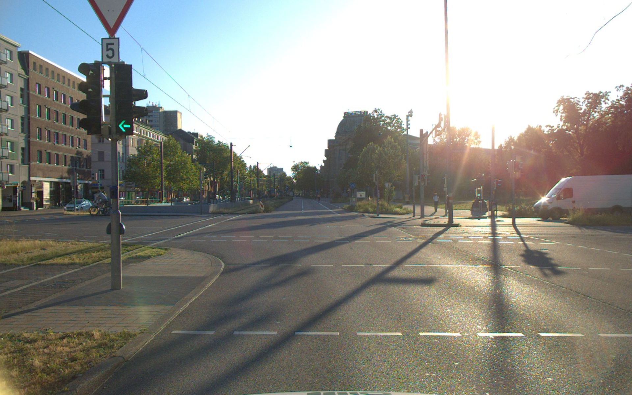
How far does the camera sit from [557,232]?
21756mm

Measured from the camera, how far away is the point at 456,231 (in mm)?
22097

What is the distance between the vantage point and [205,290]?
8.55m

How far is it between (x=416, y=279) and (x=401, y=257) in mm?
3456

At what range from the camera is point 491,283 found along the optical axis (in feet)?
31.2

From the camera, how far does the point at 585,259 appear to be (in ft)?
43.9

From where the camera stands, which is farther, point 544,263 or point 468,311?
point 544,263

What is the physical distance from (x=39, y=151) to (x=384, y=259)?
75.5 m

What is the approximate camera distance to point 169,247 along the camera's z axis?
15.8 metres

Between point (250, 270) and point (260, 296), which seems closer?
point (260, 296)

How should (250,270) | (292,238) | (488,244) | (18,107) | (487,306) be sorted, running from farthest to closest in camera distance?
(18,107)
(292,238)
(488,244)
(250,270)
(487,306)

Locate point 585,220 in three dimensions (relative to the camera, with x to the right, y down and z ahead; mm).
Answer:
(13355, 1279, 26911)

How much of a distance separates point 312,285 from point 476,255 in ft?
20.2

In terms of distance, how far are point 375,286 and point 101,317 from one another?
441 centimetres

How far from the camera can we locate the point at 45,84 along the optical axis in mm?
77424

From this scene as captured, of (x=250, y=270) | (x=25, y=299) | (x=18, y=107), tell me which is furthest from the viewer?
(x=18, y=107)

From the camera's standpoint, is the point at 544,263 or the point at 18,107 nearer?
the point at 544,263

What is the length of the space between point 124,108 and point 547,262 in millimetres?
10008

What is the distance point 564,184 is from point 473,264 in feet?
86.3

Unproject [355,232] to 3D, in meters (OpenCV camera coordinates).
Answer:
(1.42, 1.49, 21.89)

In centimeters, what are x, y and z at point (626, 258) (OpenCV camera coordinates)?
(799, 160, 1389)

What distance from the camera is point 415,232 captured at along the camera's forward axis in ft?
70.9

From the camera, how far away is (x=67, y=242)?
17.5 metres
